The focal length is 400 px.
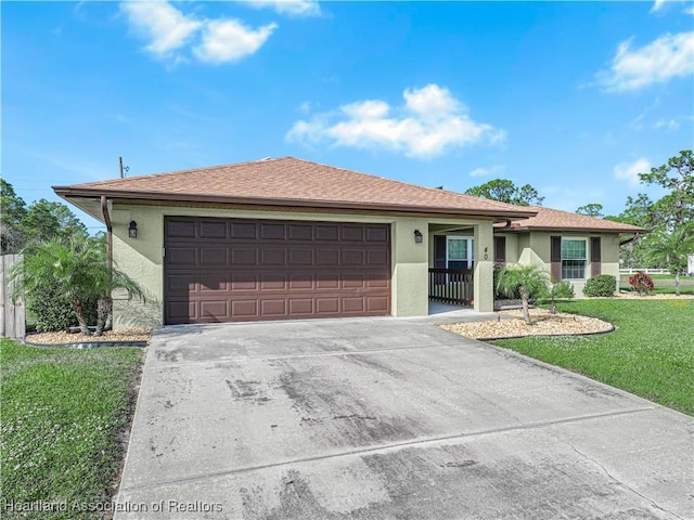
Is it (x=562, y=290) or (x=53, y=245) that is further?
(x=562, y=290)

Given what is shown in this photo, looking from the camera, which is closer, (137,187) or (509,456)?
(509,456)

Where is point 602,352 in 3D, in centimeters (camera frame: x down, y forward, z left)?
(149, 638, -411)

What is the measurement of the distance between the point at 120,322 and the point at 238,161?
5.40 m

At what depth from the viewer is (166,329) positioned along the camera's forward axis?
7898 mm

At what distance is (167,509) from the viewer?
236cm

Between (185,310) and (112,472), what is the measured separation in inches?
240

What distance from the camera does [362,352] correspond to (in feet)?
20.6

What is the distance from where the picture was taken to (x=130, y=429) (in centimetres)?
348

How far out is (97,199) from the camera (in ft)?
25.3

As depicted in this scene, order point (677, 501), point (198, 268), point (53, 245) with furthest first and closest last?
1. point (198, 268)
2. point (53, 245)
3. point (677, 501)

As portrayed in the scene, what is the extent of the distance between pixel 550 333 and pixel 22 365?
8.84m

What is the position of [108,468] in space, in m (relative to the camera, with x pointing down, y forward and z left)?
(1.48, 2.82, 1.69)

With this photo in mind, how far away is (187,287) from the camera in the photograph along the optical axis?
8539 millimetres

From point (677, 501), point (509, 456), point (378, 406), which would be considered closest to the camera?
point (677, 501)

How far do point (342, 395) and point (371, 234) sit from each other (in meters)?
6.05

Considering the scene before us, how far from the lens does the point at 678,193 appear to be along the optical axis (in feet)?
111

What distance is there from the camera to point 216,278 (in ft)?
28.5

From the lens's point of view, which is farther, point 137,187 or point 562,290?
point 562,290

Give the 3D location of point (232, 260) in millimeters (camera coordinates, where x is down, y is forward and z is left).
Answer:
(12, 8797, 2541)

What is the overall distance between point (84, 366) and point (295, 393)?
3025 millimetres

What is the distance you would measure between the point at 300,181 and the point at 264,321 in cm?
368

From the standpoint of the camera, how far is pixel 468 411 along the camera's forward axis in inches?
157
